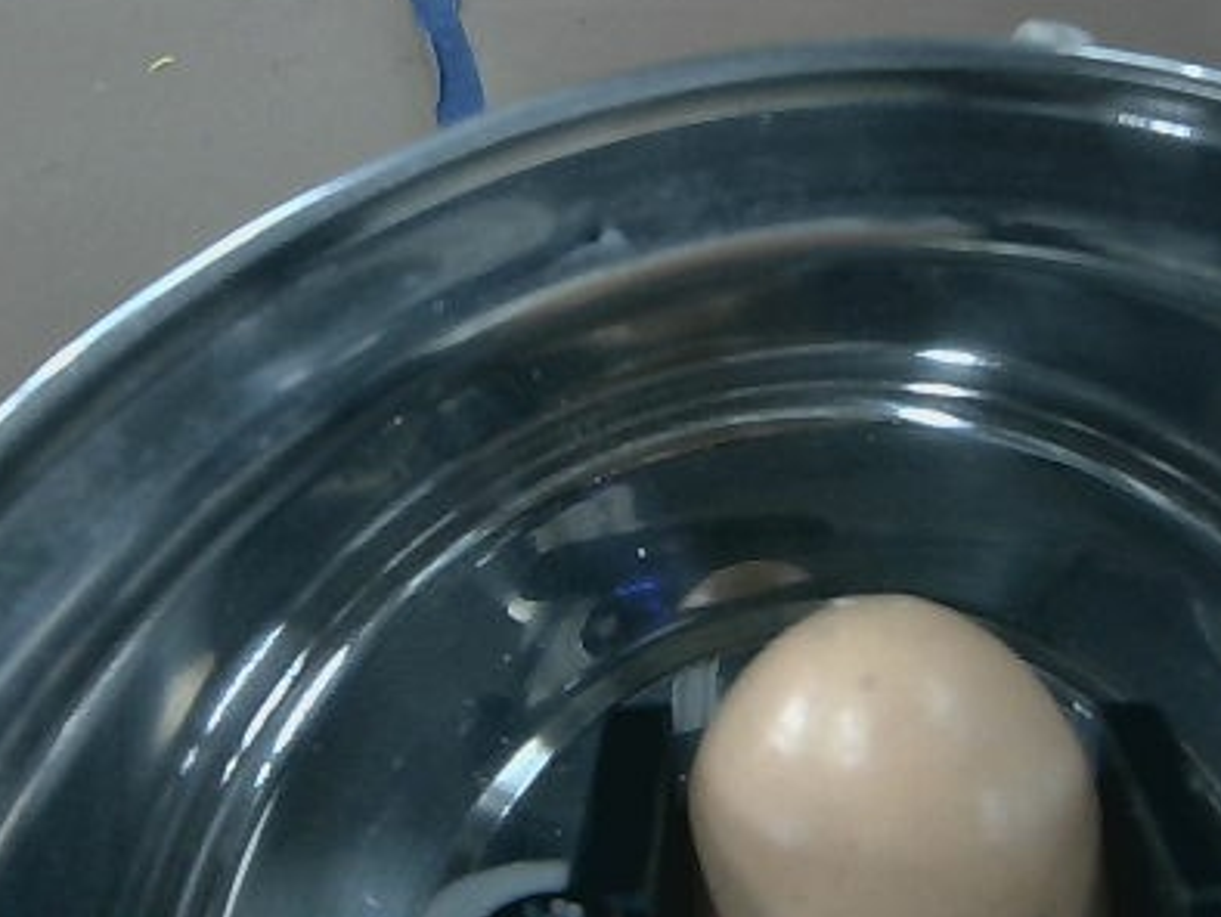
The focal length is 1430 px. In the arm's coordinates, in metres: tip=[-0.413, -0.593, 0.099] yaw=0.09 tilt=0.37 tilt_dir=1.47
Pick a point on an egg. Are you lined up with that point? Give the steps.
Egg: pixel (894, 788)
Going straight down, the gripper lands at: (878, 794)
Offset right in the picture ≈ -0.003 m
Offset up in the picture ≈ 0.003 m
Picture right, in the arm's axes = (cos(yaw), sin(yaw)) = (cos(0.09), sin(0.09)) = (0.996, 0.090)
Picture up, in the arm's axes = (-sin(yaw), cos(yaw)) = (-0.090, 0.996)
Move = offset right × picture right + offset up × picture up = -0.003 × (0.996, 0.090) + 0.003 × (-0.090, 0.996) = (-0.003, 0.003) m
New position = tip + move = (-0.413, -0.593) + (-0.003, 0.003) = (-0.416, -0.590) m
Distance to move = √((-0.003)² + 0.003²) = 0.004 m
Lined up (within 0.02 m)? 0.004 < 0.02, so yes
